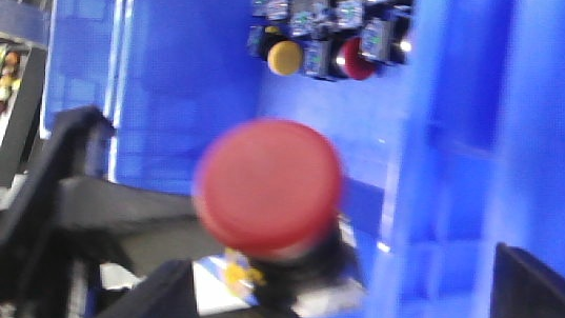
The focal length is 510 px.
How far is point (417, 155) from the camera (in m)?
0.20
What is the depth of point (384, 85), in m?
0.43
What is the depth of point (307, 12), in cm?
47.6
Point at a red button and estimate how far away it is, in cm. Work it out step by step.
Position in the image: (267, 193)
Opposite edges: (259, 257), (276, 121)
Span in pixels = sqrt((276 - 259)^2 + (257 - 121)^2) = 137 px
True span: about 3.5 cm
Depth = focal length * true span / span in pixels = 510 * 3.5 / 137 = 13.0 cm
